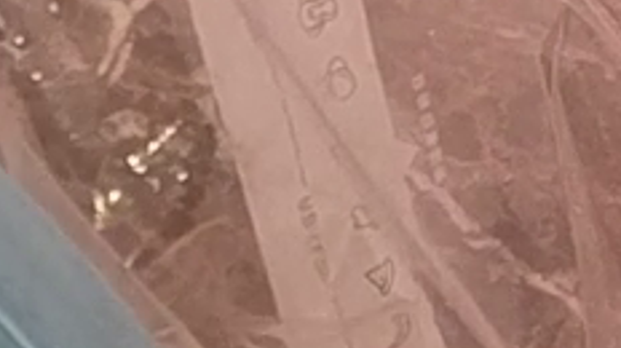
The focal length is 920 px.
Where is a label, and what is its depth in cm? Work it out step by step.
Pixel: (360, 327)
Opposite edges: (247, 201), (412, 154)
Size in the image = √((412 - 247)² + (201 - 154)²) = 172 px
Real size ≈ 5.6 cm
Distance = focal length · real size / size in the image = 920 · 5.6 / 172 = 30.0 cm
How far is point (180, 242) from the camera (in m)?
0.292
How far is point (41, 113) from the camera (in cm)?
31.3
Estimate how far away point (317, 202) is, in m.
0.291
